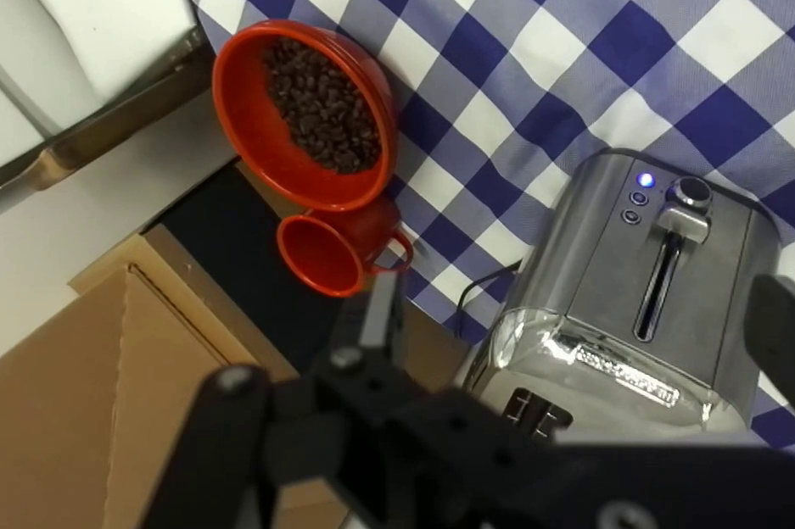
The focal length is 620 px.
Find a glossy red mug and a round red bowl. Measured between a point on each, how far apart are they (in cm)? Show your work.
Glossy red mug: at (323, 258), depth ≈ 58.4 cm
Round red bowl: at (251, 109), depth ≈ 53.3 cm
Difference in the image plane ≈ 13.9 cm
Depth difference = 58.4 - 53.3 = 5.1 cm
Distance = √(difference in the image plane² + depth difference²) = √(13.9² + 5.1²) = 14.8 cm
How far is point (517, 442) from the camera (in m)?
0.088
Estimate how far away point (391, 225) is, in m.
0.585
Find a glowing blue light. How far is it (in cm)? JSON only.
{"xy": [646, 180], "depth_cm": 40.7}
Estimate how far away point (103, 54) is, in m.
0.976
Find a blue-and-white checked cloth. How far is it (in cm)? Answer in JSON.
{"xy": [730, 38], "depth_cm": 37.6}
